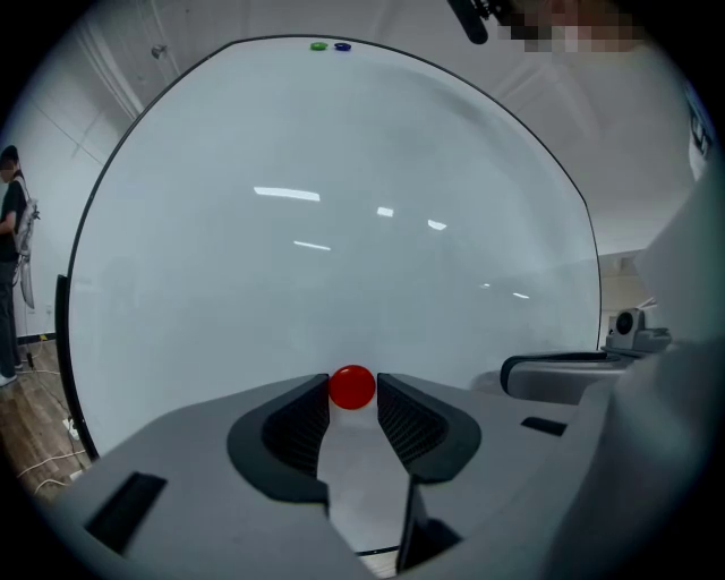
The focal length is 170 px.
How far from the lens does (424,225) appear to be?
0.417ft

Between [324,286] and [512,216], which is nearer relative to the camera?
[324,286]

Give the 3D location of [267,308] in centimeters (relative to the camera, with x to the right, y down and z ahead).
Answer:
(-6.4, 1.3, 10.6)

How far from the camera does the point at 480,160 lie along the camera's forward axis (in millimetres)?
148

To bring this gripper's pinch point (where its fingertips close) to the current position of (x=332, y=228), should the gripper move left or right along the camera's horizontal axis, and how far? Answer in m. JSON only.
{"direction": "left", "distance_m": 0.030}

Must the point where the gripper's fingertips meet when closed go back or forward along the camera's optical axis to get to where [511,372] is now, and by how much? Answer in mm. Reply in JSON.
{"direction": "back", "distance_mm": 37}

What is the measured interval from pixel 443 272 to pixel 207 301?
17.9cm

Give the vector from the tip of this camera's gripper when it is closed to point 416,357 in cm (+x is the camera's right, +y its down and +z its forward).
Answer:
(3.2, -0.3, 0.9)

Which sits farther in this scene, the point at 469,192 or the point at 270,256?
the point at 469,192

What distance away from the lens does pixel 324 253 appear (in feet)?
0.378

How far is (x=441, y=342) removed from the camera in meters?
0.121

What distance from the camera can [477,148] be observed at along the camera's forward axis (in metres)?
0.150

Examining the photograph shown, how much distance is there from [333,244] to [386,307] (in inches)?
2.29

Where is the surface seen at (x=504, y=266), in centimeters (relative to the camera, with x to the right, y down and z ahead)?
(13.9, -2.2, 13.8)

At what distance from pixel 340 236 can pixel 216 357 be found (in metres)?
0.127

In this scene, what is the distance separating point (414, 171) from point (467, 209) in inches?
2.33

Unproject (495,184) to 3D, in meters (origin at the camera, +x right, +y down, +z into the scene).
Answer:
(0.153, -0.121, 0.149)

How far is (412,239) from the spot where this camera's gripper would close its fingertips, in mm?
97

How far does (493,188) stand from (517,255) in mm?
78

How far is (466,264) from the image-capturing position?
129 mm

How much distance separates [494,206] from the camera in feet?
0.470

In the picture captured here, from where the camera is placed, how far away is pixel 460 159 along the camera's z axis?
0.141 m

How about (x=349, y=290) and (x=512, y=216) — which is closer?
(x=349, y=290)

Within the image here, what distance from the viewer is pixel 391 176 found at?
129mm

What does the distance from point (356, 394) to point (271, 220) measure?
139 mm
